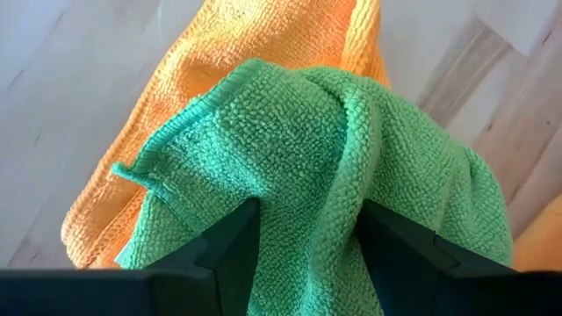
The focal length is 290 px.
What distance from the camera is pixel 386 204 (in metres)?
0.100

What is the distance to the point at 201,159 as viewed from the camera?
0.324ft

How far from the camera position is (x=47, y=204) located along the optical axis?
0.137m

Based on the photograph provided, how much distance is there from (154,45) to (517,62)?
0.196 m

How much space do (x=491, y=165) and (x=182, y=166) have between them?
17.1 cm

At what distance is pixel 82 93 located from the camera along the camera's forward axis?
13.3 centimetres

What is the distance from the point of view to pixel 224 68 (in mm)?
119

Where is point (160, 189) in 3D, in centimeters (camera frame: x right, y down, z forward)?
(-4.4, 1.0, 10.1)

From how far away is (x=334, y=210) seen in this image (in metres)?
0.091

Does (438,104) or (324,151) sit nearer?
(324,151)

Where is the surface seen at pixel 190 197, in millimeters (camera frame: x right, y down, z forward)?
(-33, 13, 102)

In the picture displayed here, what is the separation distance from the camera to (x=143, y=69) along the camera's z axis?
0.444 feet

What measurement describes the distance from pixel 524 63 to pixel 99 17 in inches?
8.87

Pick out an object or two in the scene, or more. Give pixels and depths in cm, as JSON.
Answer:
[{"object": "lime green microfiber towel", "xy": [299, 140], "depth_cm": 9.5}, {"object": "orange towel", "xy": [219, 53], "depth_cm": 11.8}]

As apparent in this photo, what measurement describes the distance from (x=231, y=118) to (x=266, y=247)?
48mm

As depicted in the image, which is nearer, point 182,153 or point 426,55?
point 182,153

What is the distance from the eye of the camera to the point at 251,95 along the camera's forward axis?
0.091 m

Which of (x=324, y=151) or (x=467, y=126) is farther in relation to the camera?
(x=467, y=126)
